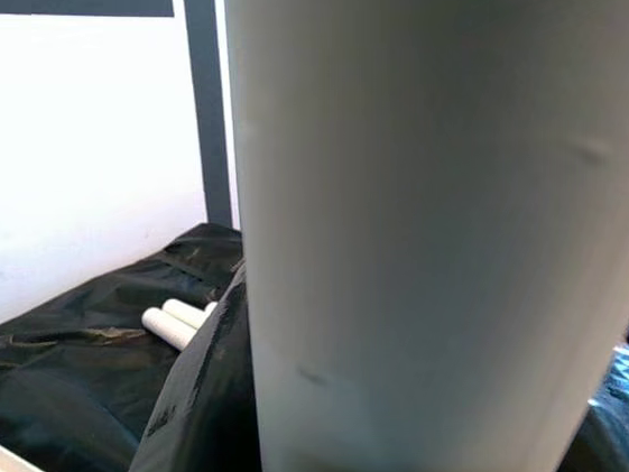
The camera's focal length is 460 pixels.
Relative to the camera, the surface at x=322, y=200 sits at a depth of 2 inches.
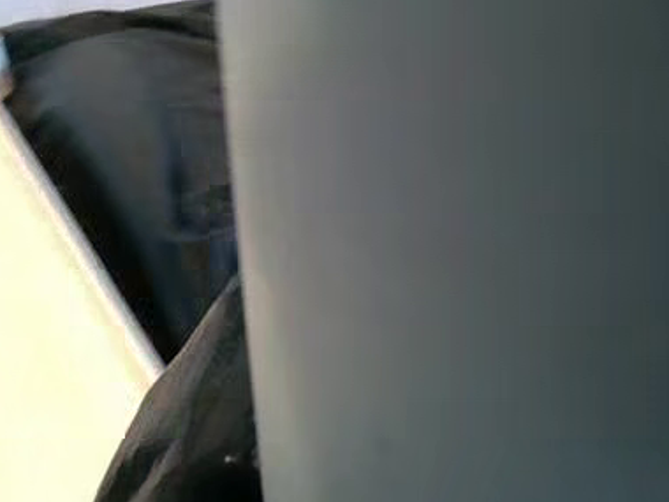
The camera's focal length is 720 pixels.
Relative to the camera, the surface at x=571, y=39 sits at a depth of 2 inches.
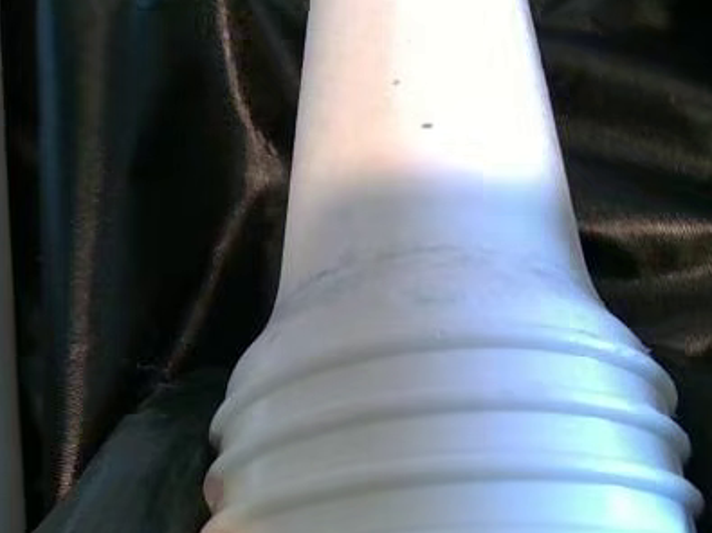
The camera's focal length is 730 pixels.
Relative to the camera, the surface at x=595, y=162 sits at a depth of 4 inches.
